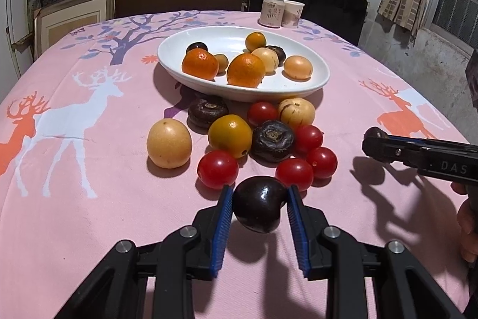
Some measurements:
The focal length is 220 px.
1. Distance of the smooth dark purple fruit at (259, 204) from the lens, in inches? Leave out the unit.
4.3
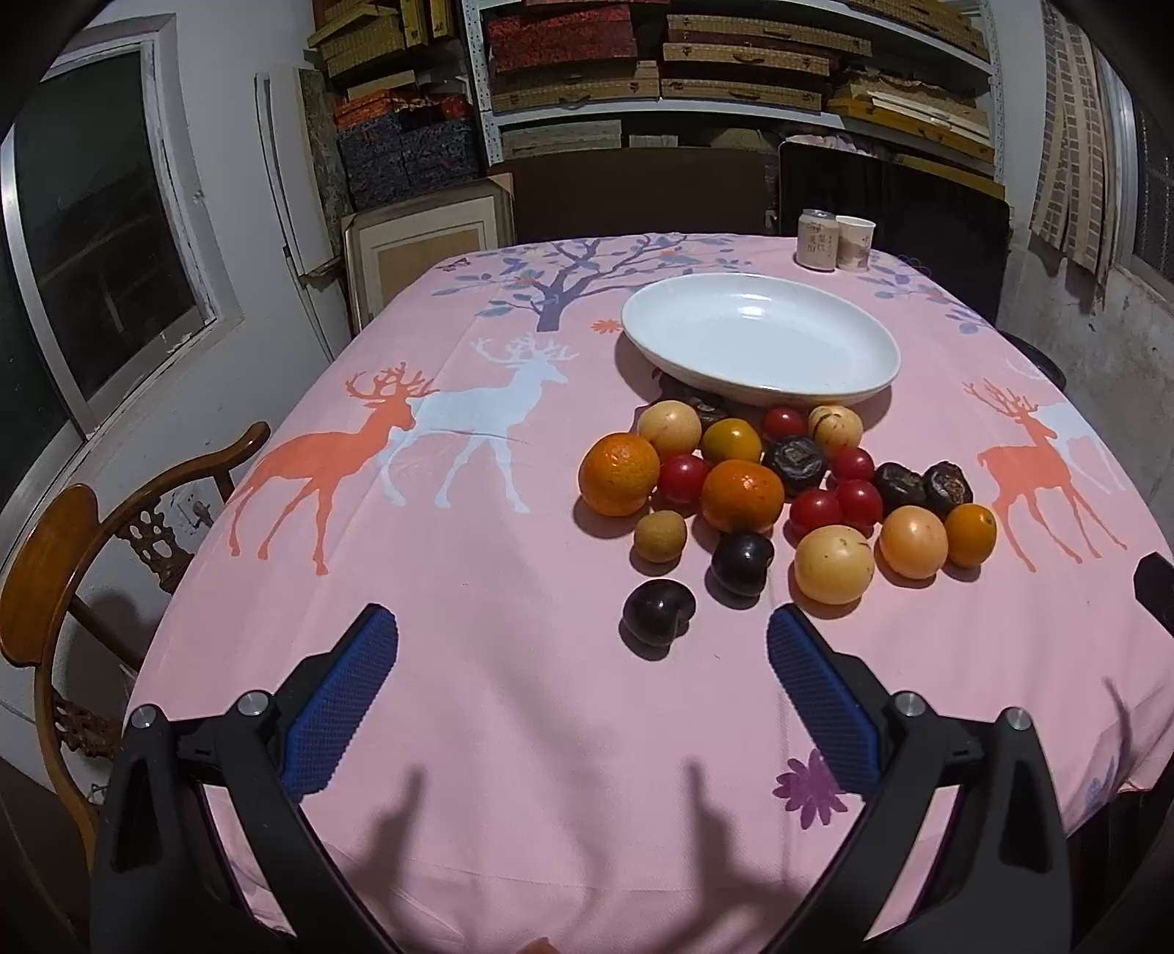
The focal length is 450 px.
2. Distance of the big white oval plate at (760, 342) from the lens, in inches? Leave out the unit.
15.1
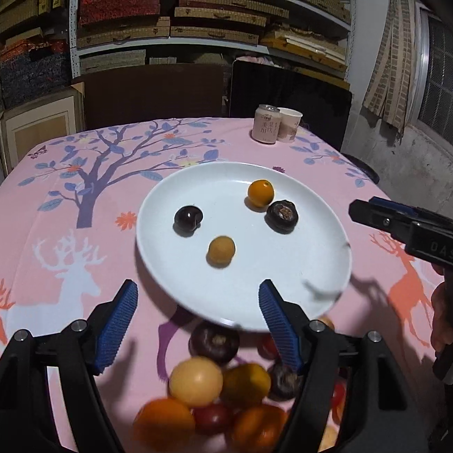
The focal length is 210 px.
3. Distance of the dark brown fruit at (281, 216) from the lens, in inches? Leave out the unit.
10.1
